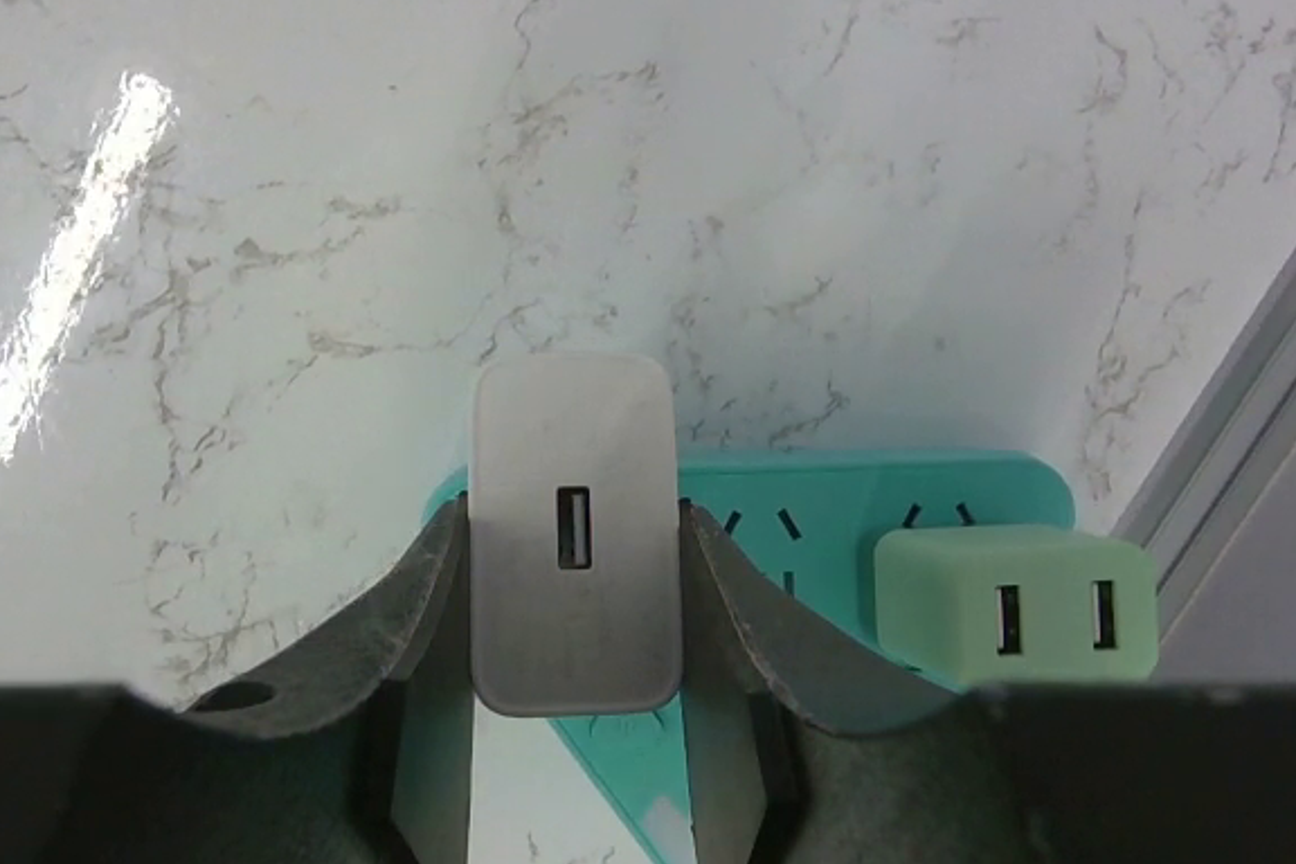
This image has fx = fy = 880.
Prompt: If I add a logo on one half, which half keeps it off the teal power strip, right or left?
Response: left

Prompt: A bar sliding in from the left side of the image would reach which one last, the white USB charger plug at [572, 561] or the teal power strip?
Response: the teal power strip

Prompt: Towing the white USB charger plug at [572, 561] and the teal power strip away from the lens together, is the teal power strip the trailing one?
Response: no

